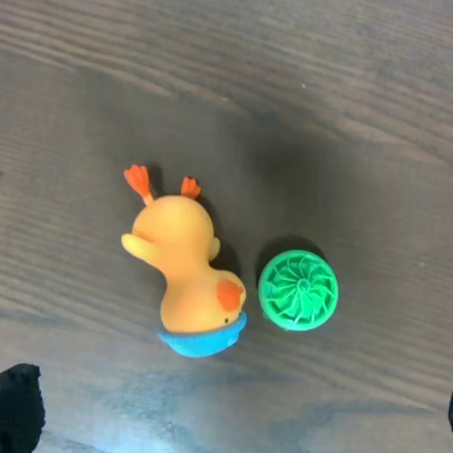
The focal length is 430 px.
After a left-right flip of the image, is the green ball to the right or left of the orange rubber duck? left
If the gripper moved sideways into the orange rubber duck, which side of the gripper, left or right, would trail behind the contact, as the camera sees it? right
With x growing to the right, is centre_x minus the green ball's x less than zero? yes
